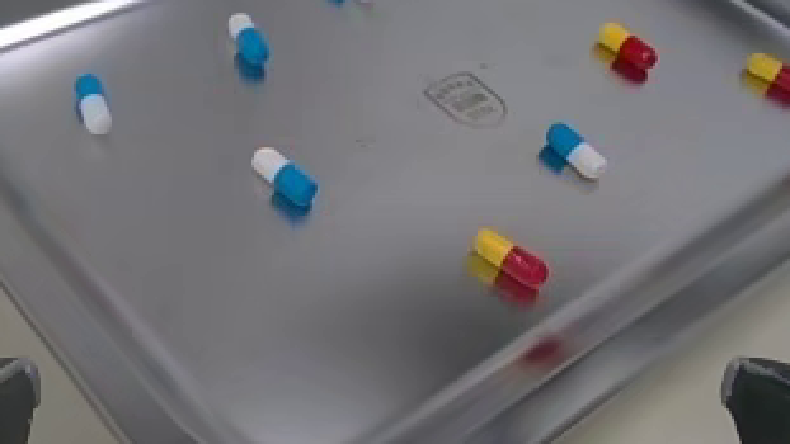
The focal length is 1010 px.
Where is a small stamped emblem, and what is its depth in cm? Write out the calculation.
Pixel: (461, 95)
Endpoints: (441, 78), (493, 123)
Span in pixels = √((493 − 441)² + (123 − 78)²) = 69 px
Actual span ≈ 2.1 cm
Depth = focal length × actual span ÷ span in pixels = 1010 × 2.1 ÷ 69 = 30.7 cm
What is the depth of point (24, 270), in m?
0.198
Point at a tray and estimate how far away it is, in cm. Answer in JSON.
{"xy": [313, 374], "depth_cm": 22.3}
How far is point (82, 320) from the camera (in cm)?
19.2
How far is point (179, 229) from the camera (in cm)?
24.5
